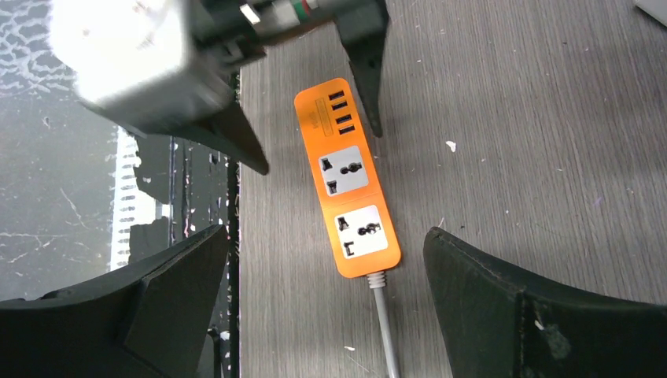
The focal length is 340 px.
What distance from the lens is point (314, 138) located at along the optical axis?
276 millimetres

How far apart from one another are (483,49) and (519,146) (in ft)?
0.297

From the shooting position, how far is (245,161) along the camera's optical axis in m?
0.245

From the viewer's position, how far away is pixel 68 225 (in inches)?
13.70

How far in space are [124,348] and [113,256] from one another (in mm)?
303

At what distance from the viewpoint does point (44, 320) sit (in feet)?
0.182

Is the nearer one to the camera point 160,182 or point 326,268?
point 326,268

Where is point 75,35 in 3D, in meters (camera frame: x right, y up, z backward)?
(-0.072, 0.045, -0.096)

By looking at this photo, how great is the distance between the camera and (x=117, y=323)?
0.243 ft

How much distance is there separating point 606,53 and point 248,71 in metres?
0.309

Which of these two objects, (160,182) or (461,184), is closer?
(461,184)

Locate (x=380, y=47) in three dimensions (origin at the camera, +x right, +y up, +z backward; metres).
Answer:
(0.026, 0.074, -0.172)

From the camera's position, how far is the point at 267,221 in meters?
0.306

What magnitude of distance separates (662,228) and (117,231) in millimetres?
456

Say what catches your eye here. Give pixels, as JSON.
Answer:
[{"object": "grey cable", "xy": [381, 315]}]

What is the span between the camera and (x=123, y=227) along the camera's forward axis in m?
0.333

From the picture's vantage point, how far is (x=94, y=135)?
1.185ft

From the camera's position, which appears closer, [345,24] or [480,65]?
[345,24]
